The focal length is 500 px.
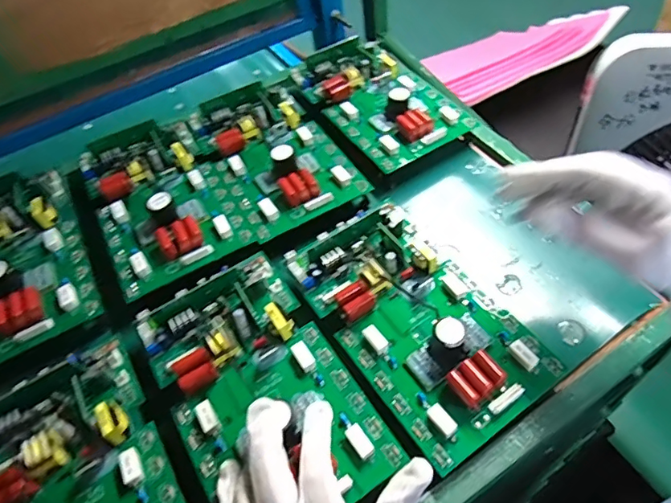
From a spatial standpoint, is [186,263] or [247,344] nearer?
[247,344]

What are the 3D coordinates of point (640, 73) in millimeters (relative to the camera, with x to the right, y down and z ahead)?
(340, -199, 534)

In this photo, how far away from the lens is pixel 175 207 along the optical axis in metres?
0.50

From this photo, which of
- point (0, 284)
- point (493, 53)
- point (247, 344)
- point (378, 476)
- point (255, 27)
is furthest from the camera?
point (493, 53)

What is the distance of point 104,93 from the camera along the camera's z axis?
70.8 centimetres

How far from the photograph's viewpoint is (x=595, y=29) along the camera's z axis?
999 millimetres

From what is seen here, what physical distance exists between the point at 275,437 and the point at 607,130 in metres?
0.53

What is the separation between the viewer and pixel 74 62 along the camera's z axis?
0.52 meters

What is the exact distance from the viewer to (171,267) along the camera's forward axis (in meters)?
0.48

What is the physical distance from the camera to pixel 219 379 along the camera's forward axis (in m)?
0.40

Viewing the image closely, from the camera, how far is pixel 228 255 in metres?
0.48

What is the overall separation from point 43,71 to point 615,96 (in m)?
0.61

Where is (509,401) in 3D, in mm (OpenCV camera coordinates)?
(127, 109, 353)

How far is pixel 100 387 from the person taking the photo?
40.7 cm

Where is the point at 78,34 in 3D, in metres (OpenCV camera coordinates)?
(-0.251, -0.213, 0.509)

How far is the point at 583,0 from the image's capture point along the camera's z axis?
1.47m

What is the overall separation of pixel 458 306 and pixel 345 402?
12.1cm

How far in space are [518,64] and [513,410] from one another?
985 mm

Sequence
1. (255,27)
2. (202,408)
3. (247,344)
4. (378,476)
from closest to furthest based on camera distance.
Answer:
1. (378,476)
2. (202,408)
3. (247,344)
4. (255,27)

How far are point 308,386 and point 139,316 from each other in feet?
0.53

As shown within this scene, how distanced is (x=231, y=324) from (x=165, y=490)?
0.13 meters

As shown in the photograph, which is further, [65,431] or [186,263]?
[186,263]

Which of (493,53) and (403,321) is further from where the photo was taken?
(493,53)
